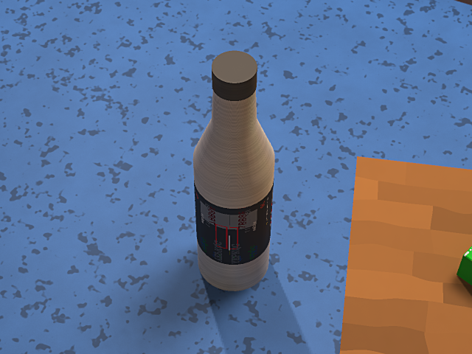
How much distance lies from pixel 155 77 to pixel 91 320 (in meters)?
0.276

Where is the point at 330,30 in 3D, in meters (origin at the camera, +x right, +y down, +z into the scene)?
(0.098, -0.151, 0.974)

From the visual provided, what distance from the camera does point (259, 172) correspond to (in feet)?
2.203

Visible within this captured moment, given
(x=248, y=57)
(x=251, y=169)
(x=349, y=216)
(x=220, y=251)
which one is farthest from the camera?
(x=349, y=216)

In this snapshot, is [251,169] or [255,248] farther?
[255,248]

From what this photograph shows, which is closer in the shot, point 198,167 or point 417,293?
point 198,167

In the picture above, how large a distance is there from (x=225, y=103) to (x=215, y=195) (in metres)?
0.085

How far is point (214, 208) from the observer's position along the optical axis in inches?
27.34

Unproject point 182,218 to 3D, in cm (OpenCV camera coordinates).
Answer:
(-4.7, 3.6, 82.5)

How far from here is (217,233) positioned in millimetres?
718

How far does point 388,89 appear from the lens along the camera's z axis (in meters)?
0.923

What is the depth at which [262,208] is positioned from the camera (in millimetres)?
703

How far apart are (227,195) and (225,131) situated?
5.5 cm

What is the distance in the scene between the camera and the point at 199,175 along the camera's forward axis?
0.680 m

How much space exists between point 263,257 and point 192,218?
0.301 ft

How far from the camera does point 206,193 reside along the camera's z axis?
0.687m

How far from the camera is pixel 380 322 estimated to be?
0.761 m

